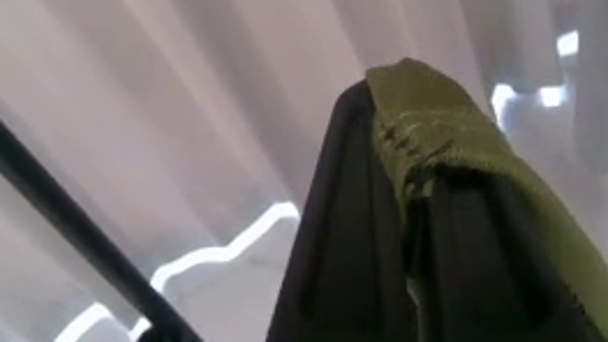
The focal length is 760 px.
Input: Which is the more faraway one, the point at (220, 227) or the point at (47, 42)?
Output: the point at (220, 227)
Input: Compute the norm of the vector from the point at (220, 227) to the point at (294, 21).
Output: approx. 0.49 meters
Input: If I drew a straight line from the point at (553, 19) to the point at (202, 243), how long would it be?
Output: approx. 0.84 meters
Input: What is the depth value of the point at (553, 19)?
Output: approx. 1.46 meters
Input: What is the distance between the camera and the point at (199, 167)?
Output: approx. 1.44 meters
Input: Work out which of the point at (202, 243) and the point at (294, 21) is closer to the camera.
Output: the point at (294, 21)
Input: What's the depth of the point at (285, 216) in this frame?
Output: approx. 1.57 meters
